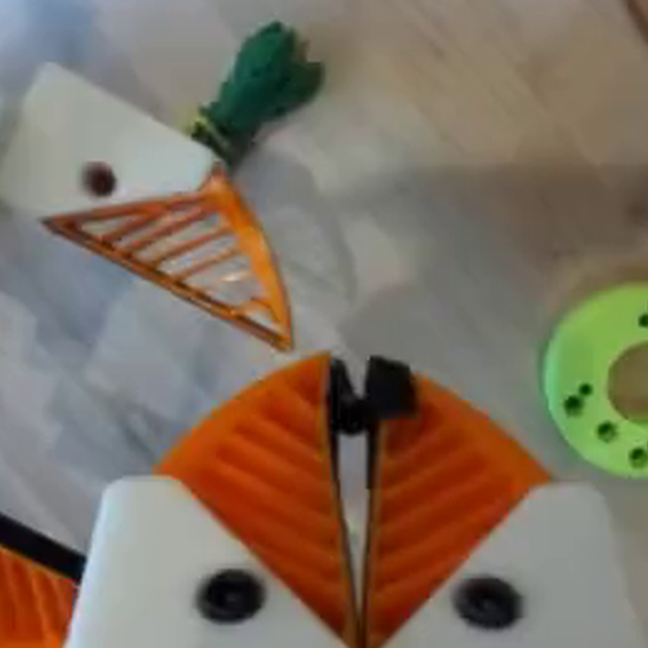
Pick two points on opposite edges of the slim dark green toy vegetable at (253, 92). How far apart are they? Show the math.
Physical span ~ 2.9 cm
Endpoints: (229, 69), (279, 118)
Apparent span = sqrt((279 - 229)**2 + (118 - 69)**2) = 70 px
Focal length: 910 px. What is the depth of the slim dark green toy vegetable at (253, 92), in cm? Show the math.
Distance = focal length * physical span / apparent span = 910 * 2.9 / 70 = 37.7 cm
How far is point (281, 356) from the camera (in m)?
0.44
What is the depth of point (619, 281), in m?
0.42
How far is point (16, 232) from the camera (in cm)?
43.1
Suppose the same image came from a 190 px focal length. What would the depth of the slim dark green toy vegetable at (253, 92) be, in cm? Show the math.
Distance = focal length * physical span / apparent span = 190 * 2.9 / 70 = 7.9 cm
